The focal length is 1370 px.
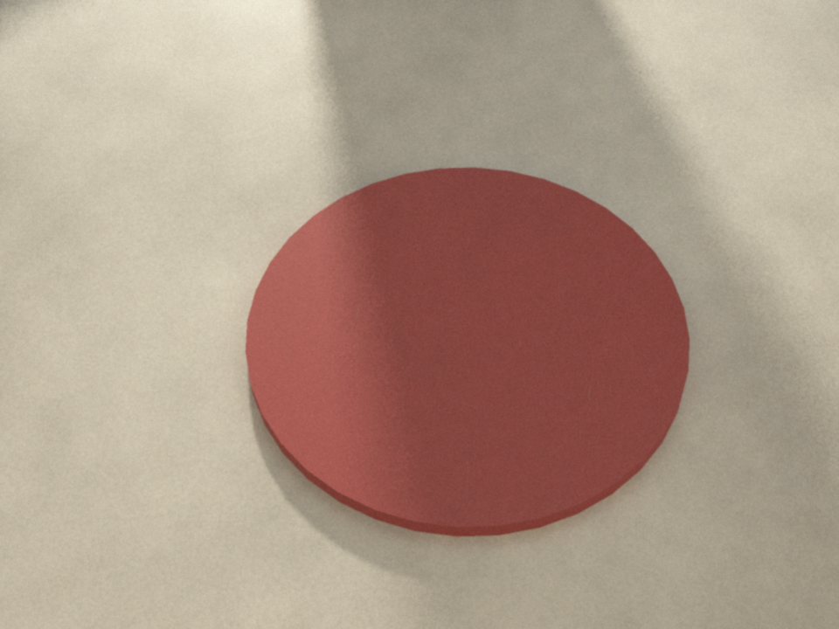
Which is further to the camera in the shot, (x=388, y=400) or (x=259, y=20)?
(x=259, y=20)

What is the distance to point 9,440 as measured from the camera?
0.283 meters

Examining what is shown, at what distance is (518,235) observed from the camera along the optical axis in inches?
12.21

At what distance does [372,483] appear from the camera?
27.2 centimetres

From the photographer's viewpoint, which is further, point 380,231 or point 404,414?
point 380,231

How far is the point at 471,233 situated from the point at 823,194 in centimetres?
8.5

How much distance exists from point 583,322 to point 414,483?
0.176 ft

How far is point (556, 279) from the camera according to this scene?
302 millimetres

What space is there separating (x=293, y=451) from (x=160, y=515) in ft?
0.096

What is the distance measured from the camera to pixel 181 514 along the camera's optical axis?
0.894 ft

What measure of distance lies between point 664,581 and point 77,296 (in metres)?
0.142

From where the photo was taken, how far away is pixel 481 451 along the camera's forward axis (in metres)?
0.276

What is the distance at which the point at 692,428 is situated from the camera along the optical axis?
0.284 metres

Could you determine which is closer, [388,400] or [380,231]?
[388,400]

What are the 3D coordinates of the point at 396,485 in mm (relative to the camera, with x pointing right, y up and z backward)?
(-5, -34, -272)

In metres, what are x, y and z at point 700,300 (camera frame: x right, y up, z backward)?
(0.062, 0.003, -0.304)

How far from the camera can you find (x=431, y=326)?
29.5 cm
